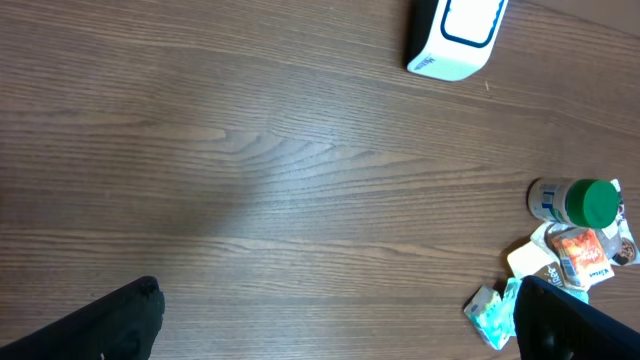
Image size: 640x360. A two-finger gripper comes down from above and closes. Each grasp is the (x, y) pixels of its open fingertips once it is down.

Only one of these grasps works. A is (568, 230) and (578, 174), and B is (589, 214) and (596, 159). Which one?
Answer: A

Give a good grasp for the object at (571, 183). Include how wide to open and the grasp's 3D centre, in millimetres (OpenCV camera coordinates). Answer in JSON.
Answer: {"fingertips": [[574, 233], [580, 172]], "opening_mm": 86, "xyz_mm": [360, 31, 451]}

